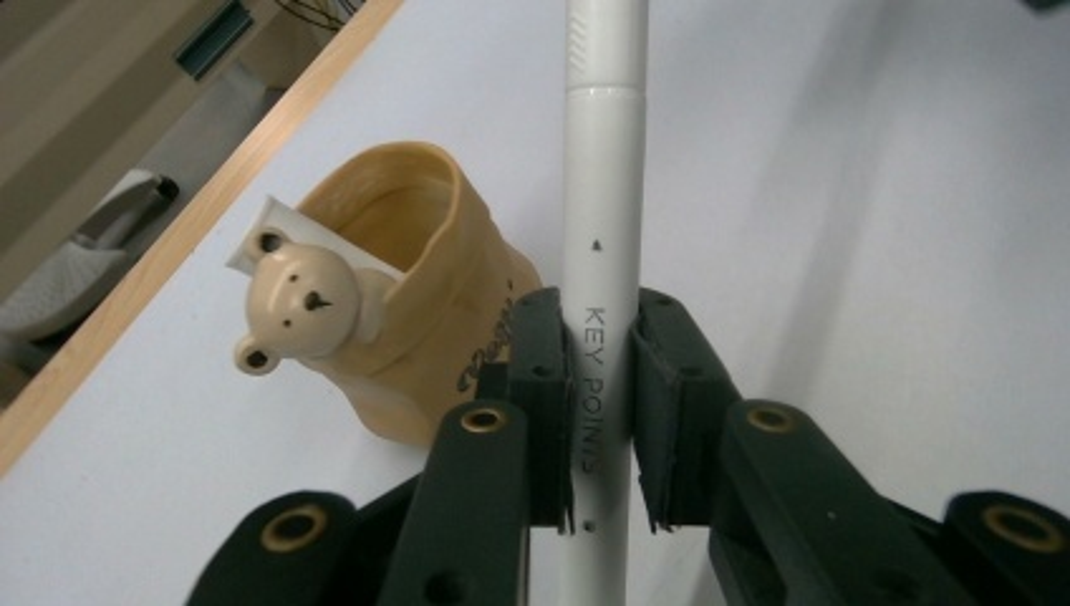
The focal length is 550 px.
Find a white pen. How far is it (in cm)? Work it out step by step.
Position in the image: (604, 238)
Opposite edges: (561, 302), (636, 303)
Apparent size = √((636 - 561)² + (303 - 302)²) = 75 px
Physical size ≈ 1.2 cm
Distance from the camera = focal length × physical size / apparent size = 550 × 1.2 / 75 = 8.8 cm
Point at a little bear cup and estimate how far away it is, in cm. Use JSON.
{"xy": [405, 296], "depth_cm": 14.7}
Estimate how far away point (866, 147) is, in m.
0.207
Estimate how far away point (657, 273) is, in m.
0.211
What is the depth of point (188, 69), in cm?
125.0
